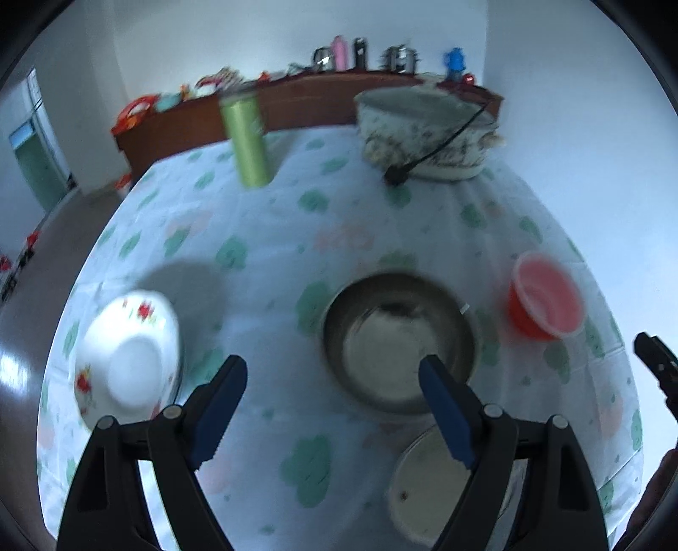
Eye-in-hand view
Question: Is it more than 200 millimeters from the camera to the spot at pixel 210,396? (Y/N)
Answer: N

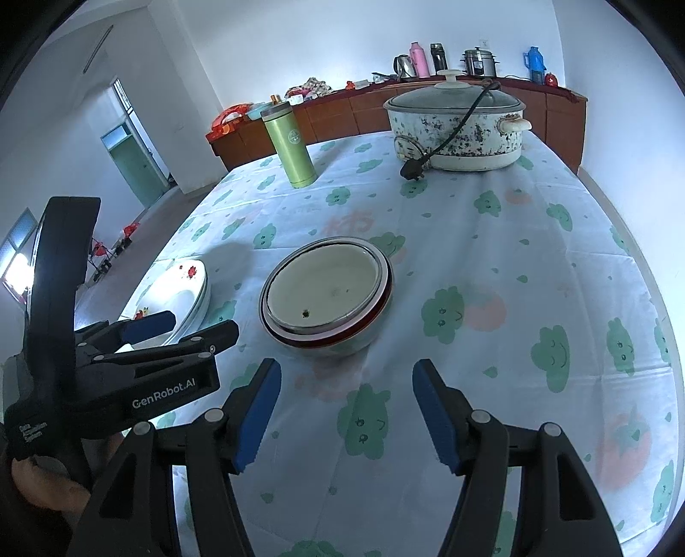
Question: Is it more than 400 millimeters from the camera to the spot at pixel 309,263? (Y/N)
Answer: N

